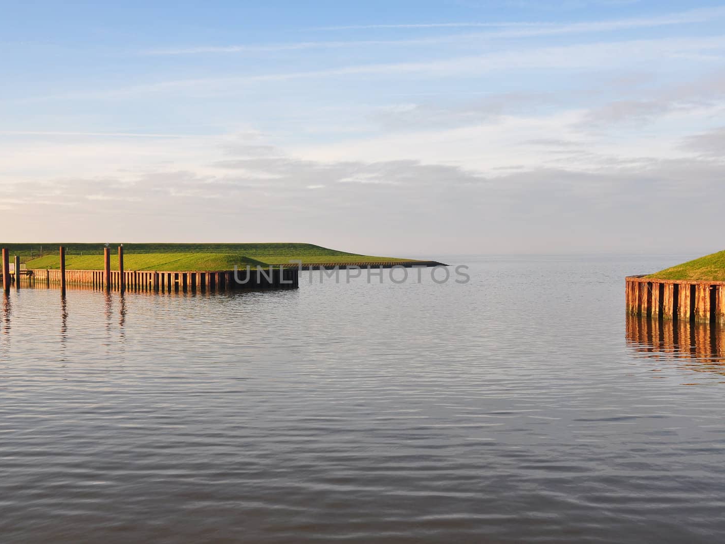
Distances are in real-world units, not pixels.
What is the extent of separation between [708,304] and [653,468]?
2802 cm

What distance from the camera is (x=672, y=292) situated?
1581 inches

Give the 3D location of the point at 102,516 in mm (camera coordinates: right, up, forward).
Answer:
(-3815, -3590, 10355)

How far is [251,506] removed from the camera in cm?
1078

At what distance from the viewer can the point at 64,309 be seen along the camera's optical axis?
53.5 meters

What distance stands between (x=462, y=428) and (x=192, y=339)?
67.1 feet

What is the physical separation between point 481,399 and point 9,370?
16.4 metres

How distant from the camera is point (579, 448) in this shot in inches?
552

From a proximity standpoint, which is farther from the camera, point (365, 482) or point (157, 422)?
point (157, 422)

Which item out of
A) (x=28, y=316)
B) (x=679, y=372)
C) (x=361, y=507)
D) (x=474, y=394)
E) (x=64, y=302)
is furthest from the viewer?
(x=64, y=302)

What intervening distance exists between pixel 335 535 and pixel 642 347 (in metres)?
24.9

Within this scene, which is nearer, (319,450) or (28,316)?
(319,450)

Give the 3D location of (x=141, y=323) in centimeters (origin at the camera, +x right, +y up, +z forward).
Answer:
(-1314, -305, 4199)

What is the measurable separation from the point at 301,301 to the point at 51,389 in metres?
43.1

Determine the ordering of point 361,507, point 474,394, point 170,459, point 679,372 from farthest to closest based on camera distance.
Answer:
point 679,372 → point 474,394 → point 170,459 → point 361,507

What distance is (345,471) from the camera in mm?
12535

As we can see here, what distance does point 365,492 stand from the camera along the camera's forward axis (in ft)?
37.4

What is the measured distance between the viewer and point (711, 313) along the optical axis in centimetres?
3768

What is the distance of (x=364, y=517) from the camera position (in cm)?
1036

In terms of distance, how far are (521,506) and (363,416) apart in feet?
21.8

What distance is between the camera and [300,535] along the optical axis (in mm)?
9759

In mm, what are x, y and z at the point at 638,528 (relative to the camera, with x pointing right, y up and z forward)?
(3837, -3563, 9937)

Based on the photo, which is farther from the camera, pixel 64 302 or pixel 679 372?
pixel 64 302
